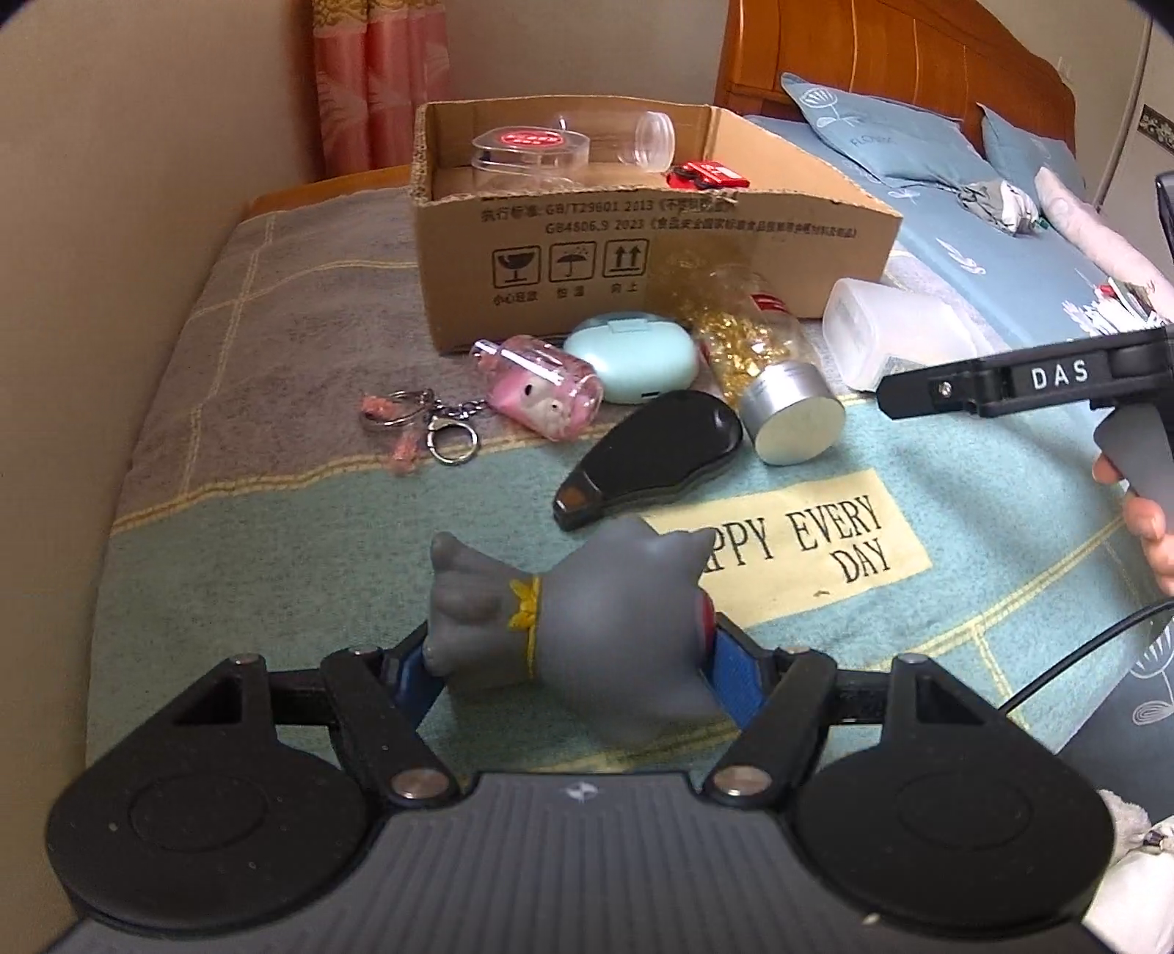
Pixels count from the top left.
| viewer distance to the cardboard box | 21.4cm |
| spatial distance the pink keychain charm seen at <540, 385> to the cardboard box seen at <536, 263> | 5.8cm |
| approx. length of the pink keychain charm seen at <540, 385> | 5.5cm |
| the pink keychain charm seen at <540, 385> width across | 3.3cm |
